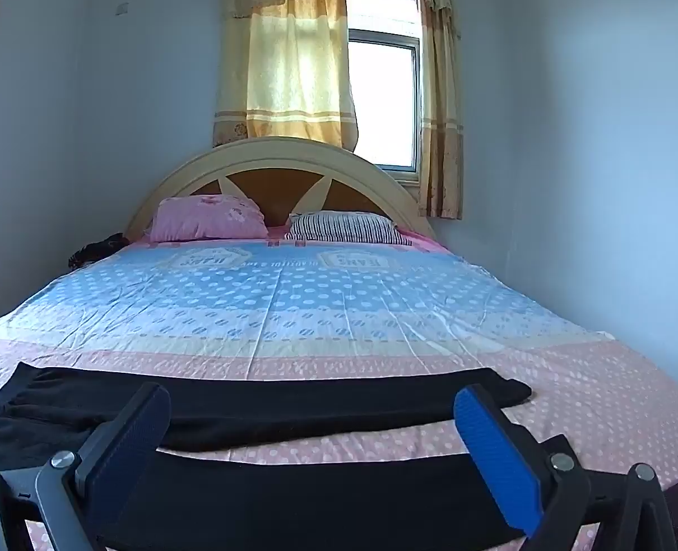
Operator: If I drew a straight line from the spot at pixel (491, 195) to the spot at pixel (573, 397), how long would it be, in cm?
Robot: Just about 198 centimetres.
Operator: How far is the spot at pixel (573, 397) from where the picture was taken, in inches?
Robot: Around 17 inches.
